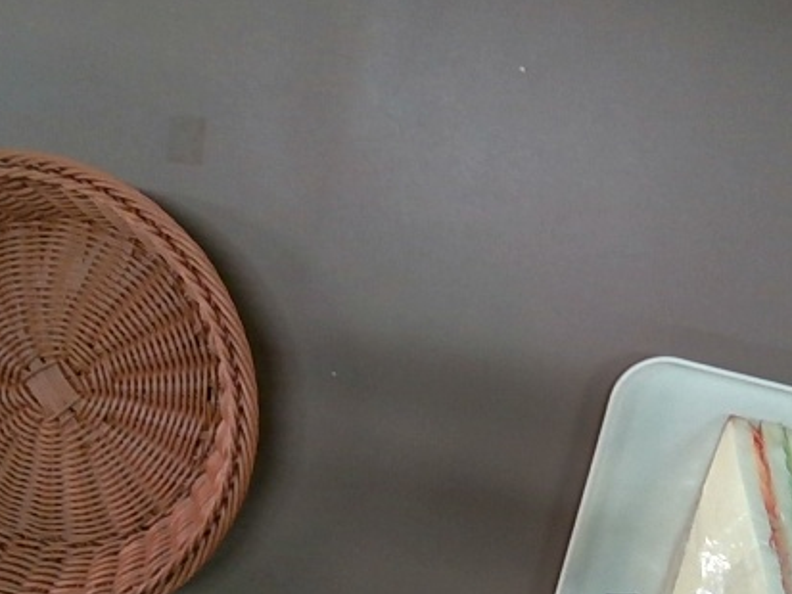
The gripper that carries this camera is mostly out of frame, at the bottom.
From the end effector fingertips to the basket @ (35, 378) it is 41.2 cm.
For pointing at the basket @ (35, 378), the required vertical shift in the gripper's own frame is down.
